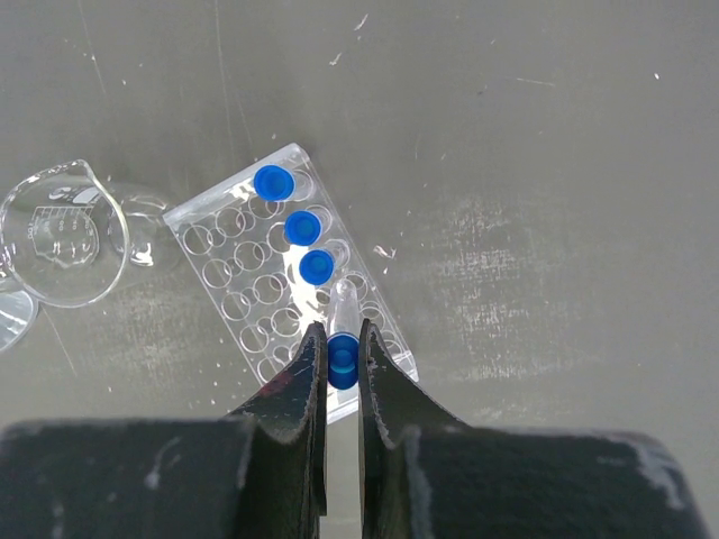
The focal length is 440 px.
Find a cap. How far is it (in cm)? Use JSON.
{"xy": [303, 227], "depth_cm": 15.8}
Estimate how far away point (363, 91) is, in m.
0.236
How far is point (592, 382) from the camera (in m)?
0.255
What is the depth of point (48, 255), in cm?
22.9
